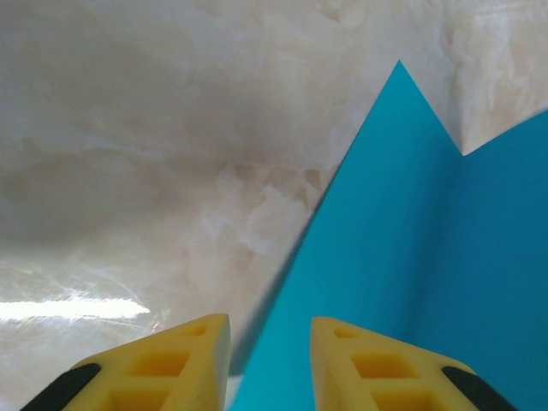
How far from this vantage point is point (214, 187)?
13.3 centimetres

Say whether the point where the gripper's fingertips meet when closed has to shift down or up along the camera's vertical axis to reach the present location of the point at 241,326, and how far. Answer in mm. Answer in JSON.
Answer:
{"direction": "down", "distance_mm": 22}

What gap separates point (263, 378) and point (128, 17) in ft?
0.540

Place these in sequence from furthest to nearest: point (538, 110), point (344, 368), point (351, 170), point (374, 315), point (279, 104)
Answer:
point (538, 110), point (374, 315), point (351, 170), point (279, 104), point (344, 368)

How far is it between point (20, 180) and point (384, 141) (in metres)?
0.160

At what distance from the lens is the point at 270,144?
0.142 m

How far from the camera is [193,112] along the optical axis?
0.398 ft

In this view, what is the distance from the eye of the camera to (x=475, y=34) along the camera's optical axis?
0.646 feet

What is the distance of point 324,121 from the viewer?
154 mm

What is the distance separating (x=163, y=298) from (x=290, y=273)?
0.207 feet

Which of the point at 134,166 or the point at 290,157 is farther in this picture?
the point at 290,157

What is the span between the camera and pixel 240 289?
0.155m

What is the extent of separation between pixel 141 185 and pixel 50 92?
1.51 inches

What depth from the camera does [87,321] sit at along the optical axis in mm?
121

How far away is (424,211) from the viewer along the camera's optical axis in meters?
0.208

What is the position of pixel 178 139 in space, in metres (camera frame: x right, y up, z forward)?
(-0.032, 0.025, 0.121)

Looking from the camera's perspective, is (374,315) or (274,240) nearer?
(274,240)

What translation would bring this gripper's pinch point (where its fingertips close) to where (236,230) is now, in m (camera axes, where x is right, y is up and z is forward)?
(-0.014, 0.025, 0.051)

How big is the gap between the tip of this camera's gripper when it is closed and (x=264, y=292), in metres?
0.069

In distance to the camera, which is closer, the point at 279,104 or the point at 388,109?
the point at 279,104

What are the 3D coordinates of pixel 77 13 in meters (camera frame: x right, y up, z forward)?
(-0.055, 0.056, 0.095)

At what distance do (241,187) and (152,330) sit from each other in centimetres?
6.8

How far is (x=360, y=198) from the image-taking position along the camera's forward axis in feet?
0.592

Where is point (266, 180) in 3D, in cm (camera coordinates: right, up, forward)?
(-0.1, 1.2, 14.6)

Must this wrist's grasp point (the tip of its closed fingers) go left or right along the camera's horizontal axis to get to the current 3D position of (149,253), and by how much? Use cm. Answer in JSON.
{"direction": "left", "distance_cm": 4.6}

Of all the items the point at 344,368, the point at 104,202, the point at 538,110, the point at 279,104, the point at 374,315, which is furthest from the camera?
the point at 538,110

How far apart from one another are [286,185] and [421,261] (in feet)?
0.367
